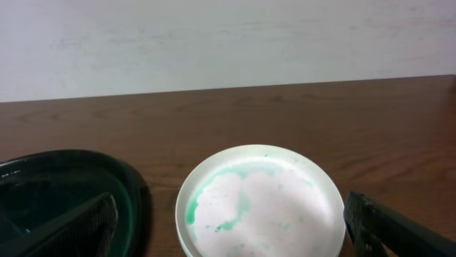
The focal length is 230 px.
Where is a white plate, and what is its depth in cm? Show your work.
Location: (260, 203)
Edge pixels: (177, 200), (342, 200)
Apparent size = 342 - 177 = 165 px
Real size ≈ 19.3 cm
Distance from the camera = focal length · real size / apparent size = 230 · 19.3 / 165 = 26.9 cm
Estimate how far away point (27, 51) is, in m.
0.59
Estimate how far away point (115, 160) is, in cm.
37.7
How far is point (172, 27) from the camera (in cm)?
54.8
